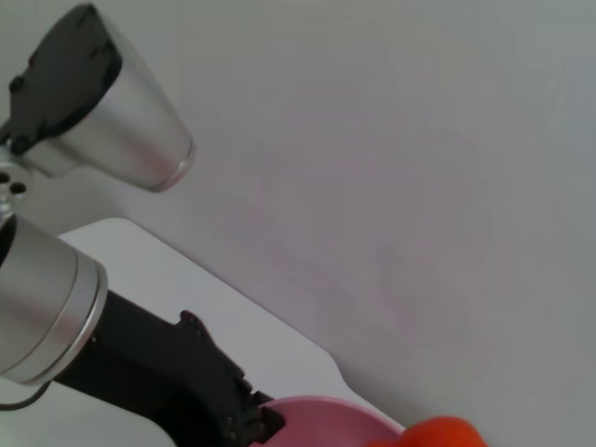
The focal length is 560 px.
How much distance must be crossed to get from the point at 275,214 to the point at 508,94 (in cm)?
26.8

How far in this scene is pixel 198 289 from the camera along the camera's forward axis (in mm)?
664

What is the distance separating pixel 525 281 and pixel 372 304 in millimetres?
151

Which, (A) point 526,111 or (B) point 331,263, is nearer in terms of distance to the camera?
(A) point 526,111

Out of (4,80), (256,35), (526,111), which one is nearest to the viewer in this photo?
(526,111)

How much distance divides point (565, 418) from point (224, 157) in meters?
0.39

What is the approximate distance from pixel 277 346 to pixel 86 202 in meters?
0.40

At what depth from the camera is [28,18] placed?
0.72 metres

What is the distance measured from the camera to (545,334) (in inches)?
16.39

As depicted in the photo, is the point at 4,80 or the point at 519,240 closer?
the point at 519,240

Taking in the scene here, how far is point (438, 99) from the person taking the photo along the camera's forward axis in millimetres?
415

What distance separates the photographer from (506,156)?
0.39 m

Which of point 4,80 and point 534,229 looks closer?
point 534,229

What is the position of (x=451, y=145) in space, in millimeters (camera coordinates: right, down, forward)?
(109, -59, 419)

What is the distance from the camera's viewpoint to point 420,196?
0.45 m

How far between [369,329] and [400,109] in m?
0.21

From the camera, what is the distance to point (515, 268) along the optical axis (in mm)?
416

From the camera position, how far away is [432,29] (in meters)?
0.40

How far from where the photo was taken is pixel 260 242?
60.5 cm

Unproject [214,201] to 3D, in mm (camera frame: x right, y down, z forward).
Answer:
(-101, -26, 634)

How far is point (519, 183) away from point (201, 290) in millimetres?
395

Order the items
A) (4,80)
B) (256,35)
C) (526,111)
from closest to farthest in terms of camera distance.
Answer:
(526,111), (256,35), (4,80)

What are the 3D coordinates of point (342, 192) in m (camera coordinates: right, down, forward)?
(0.034, -0.029, 0.505)
